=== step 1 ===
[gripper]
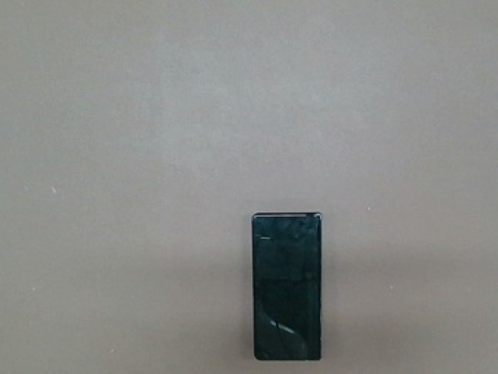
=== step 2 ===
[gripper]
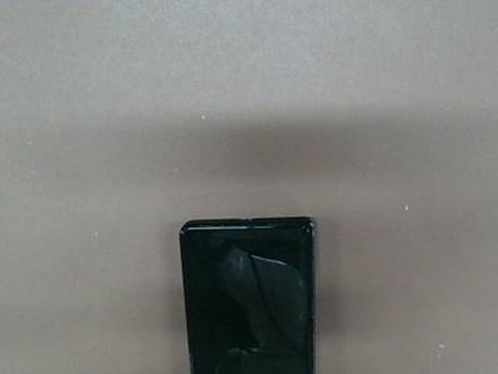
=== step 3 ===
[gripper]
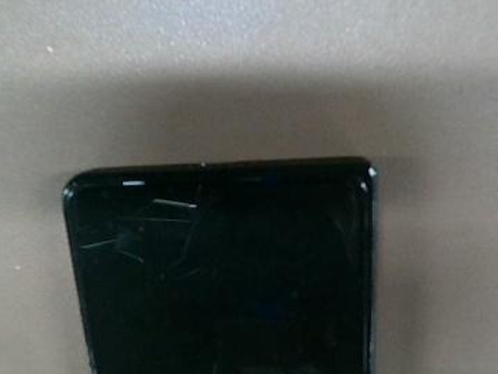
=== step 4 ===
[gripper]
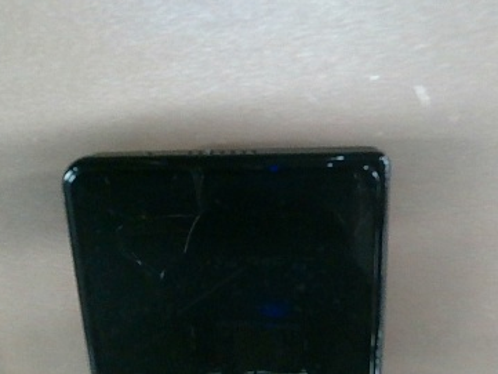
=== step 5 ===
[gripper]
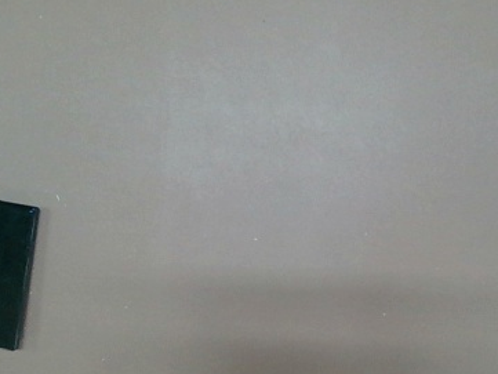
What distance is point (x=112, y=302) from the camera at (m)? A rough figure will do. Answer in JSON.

{"result_m": 0.57}

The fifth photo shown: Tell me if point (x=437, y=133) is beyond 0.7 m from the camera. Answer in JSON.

{"result": false}

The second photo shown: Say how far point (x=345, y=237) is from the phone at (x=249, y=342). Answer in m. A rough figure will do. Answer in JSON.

{"result_m": 0.08}

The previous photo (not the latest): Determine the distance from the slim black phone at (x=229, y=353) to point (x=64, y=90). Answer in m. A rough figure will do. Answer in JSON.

{"result_m": 0.08}

